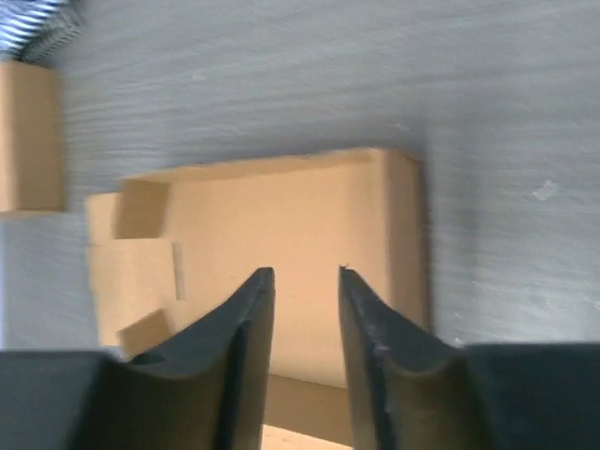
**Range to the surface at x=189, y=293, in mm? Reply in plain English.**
Approximately 436 millimetres.

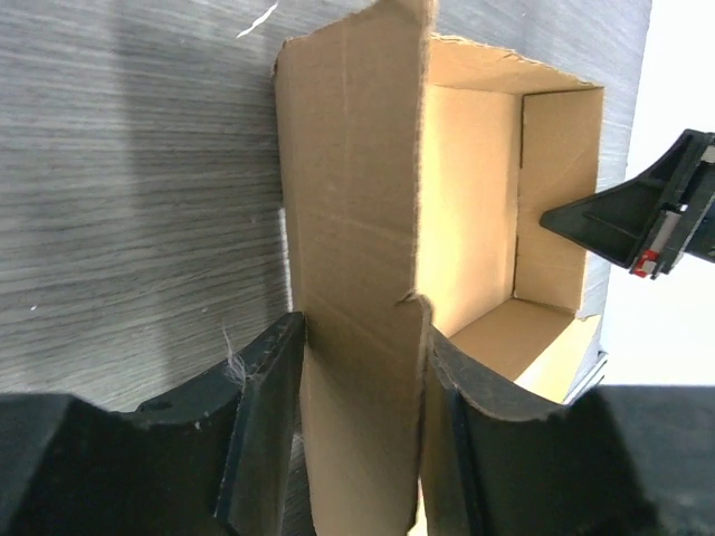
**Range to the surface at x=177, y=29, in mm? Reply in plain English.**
Approximately 151 millimetres.

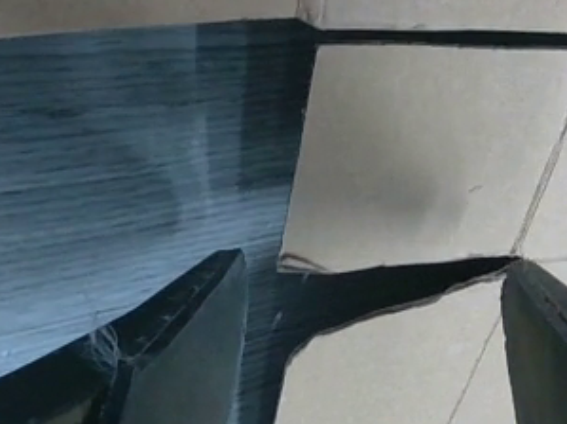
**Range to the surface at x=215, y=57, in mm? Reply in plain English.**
Approximately 143 millimetres.

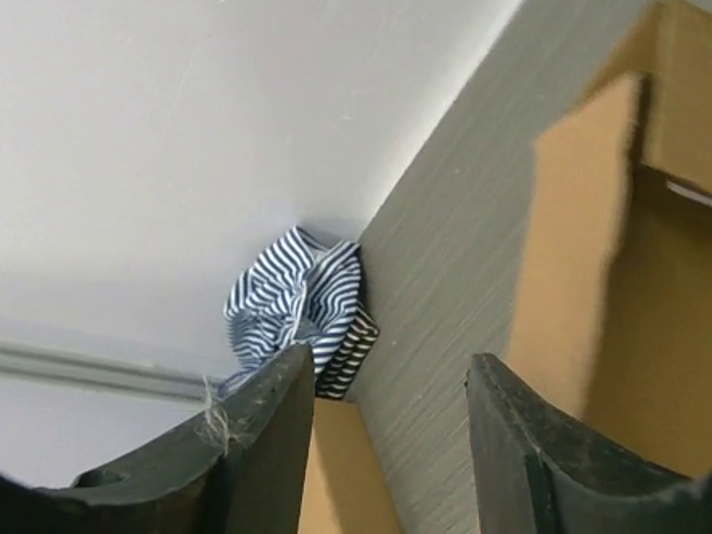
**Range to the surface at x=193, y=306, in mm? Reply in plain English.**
Approximately 775 millimetres.

